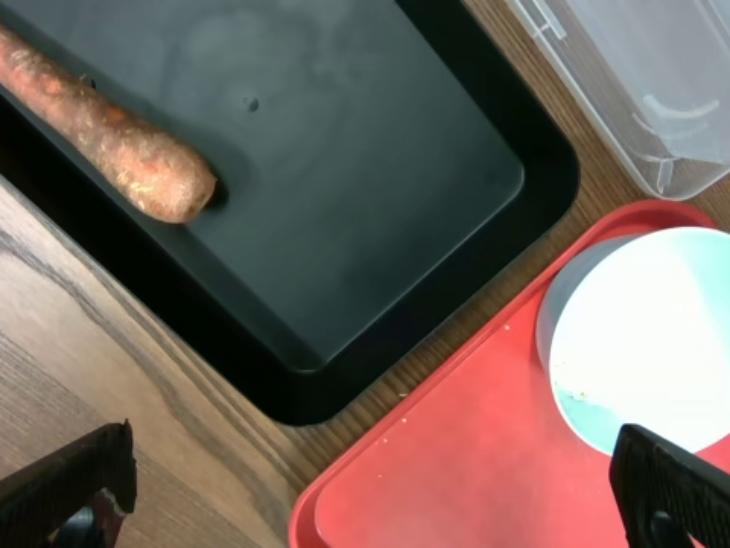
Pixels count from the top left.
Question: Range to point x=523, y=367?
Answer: Around 27.8 centimeters

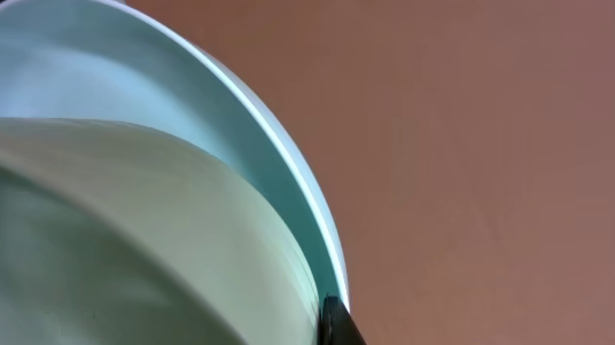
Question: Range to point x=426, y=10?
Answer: Around 33.6 centimeters

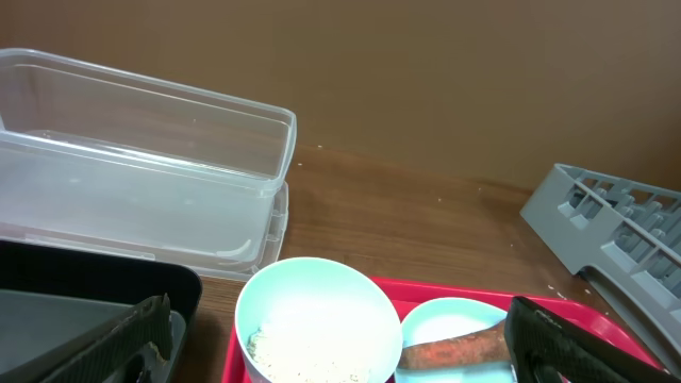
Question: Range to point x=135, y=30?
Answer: Around 50.1 centimeters

